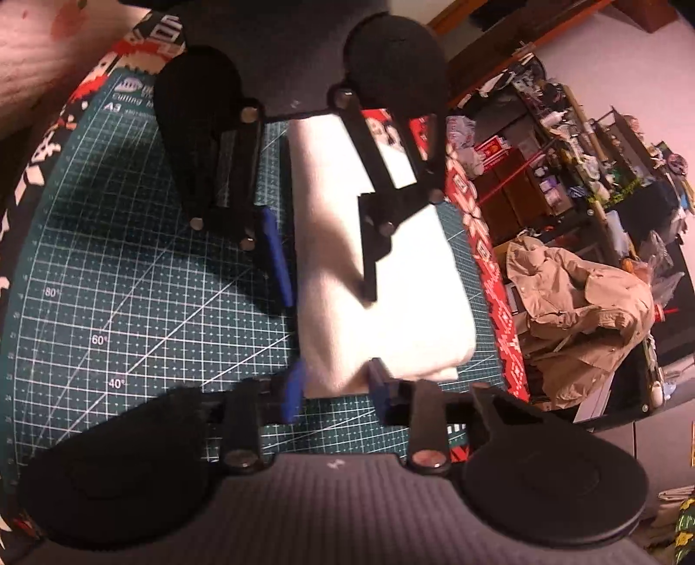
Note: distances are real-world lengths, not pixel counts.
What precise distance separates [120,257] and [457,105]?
235.3cm

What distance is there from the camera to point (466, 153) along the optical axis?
1.813 metres

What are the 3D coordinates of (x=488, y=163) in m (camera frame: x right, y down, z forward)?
(0.991, -0.792, 1.811)

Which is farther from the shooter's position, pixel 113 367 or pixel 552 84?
pixel 552 84

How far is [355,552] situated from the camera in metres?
0.033

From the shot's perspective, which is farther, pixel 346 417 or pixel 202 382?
pixel 346 417

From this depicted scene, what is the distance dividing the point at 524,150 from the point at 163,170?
2.031 meters

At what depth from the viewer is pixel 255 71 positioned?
93 mm

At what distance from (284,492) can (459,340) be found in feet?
0.530

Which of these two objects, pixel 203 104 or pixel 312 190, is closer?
pixel 203 104

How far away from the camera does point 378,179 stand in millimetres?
115

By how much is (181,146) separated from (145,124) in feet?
0.390

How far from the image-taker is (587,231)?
1.312 metres

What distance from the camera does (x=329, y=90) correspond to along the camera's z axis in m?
0.098

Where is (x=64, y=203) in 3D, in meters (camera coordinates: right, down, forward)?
(-0.152, -0.046, 0.127)

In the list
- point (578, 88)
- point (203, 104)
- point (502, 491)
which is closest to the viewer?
point (502, 491)

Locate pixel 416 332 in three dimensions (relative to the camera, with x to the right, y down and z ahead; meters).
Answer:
(0.044, 0.025, 0.168)

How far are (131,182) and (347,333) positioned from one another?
15.5cm

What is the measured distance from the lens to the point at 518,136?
1.912m

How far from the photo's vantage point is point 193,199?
11.8 cm

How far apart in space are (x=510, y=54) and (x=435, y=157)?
7.654ft

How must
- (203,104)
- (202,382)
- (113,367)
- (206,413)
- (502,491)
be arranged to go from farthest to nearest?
(202,382), (113,367), (203,104), (206,413), (502,491)

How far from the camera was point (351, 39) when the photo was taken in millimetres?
86
